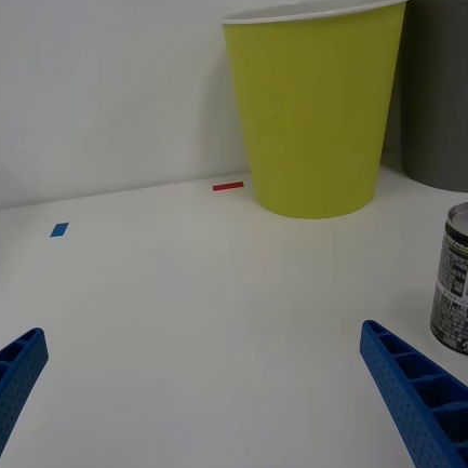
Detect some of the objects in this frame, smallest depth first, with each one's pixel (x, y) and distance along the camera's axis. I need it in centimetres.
1. blue tape piece: [59, 229], 59.0 cm
2. red tape piece: [236, 185], 62.9 cm

